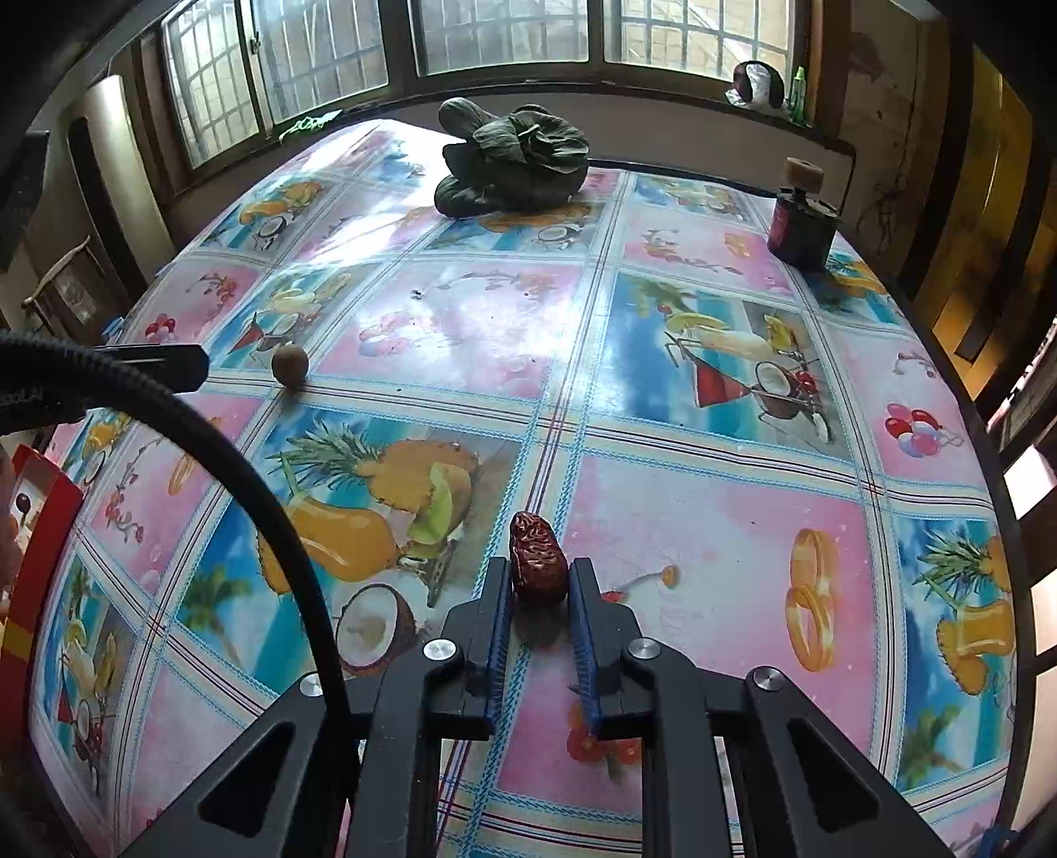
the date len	3 centimeters
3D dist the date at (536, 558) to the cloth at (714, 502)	7 centimeters
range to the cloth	14 centimeters
